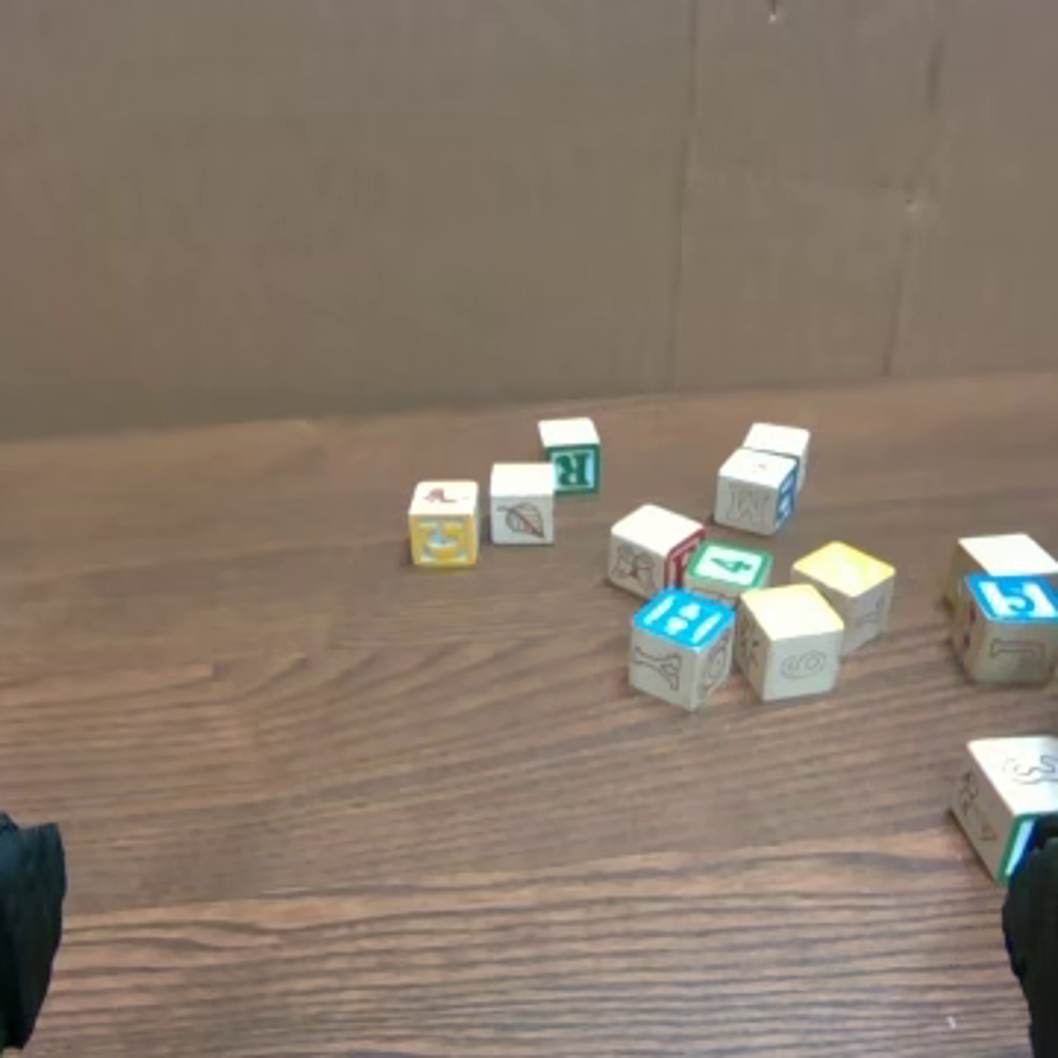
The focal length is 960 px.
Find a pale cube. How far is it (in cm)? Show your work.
Pixel: (653, 533)
Opposite edges: (632, 592), (667, 511)
Apparent size = √((667 - 632)² + (592 - 511)²) = 88 px
Physical size ≈ 3.9 cm
Distance = focal length · physical size / apparent size = 960 · 3.9 / 88 = 42.5 cm
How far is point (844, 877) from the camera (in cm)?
29.4
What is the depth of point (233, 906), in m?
0.293
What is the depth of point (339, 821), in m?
0.322
